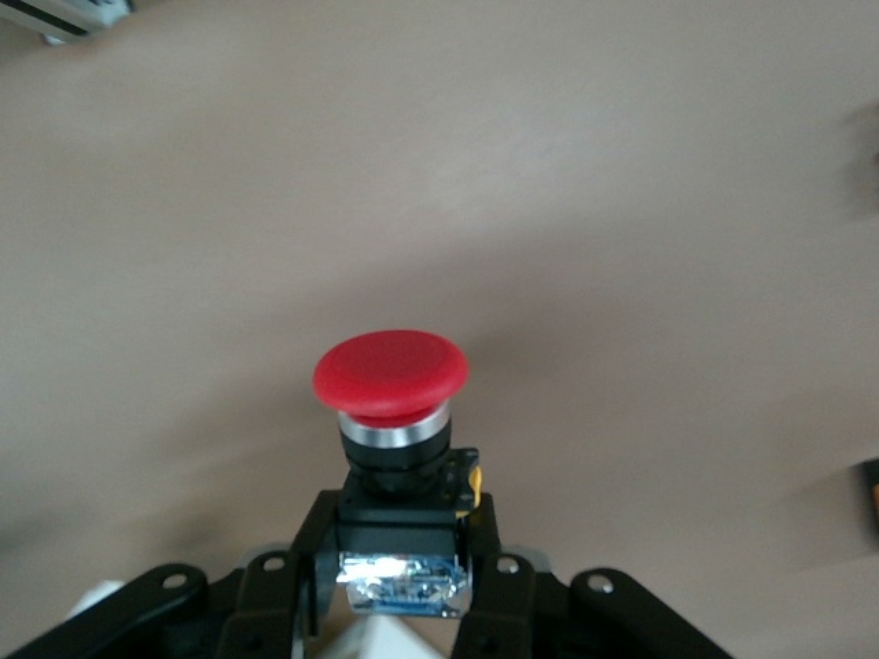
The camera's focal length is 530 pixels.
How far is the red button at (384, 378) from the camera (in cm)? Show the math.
True size ≈ 3.8 cm
Edges: (313, 378), (466, 378)
Size in the image = 466 - 313 = 153 px
Depth = focal length × true size / size in the image = 530 × 3.8 / 153 = 13.2 cm
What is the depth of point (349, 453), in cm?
13.5
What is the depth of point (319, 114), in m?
0.425
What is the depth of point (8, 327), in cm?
48.3
